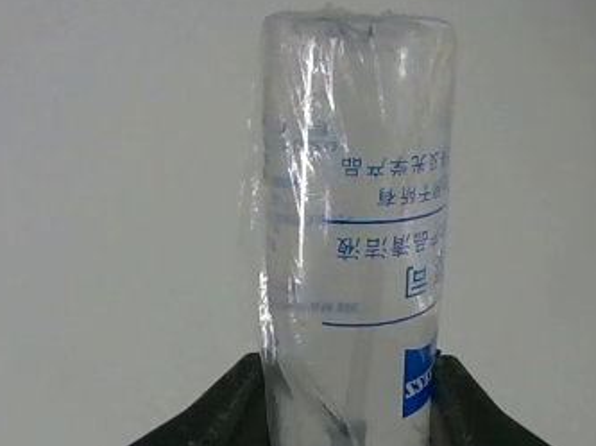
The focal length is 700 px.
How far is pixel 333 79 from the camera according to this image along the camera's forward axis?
11.0 cm

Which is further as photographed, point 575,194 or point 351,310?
point 575,194

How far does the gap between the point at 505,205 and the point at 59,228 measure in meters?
0.337

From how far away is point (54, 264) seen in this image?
554 mm

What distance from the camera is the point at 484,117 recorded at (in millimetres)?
512

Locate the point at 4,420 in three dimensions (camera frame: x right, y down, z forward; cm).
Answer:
(-20.8, 14.1, 51.8)

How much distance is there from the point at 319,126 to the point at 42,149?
0.522 metres

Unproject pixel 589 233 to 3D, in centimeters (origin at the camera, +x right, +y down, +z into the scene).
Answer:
(20.3, 0.7, 46.8)

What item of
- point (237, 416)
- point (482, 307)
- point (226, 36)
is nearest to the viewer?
point (237, 416)

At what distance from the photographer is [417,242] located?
11.7cm

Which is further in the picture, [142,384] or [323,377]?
[142,384]

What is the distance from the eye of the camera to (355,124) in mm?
111

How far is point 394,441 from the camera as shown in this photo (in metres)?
0.126

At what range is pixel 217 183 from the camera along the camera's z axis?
54.7cm

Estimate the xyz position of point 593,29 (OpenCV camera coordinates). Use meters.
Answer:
(0.220, -0.145, 0.510)

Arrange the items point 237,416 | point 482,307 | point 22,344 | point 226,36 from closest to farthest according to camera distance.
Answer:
point 237,416, point 482,307, point 22,344, point 226,36

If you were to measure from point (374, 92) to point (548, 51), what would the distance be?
0.454m

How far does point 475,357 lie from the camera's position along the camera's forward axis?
1.522ft

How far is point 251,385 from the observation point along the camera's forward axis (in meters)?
0.119

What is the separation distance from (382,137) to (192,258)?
432mm

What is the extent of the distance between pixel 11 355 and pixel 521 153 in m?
0.399

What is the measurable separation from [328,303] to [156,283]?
0.427 m
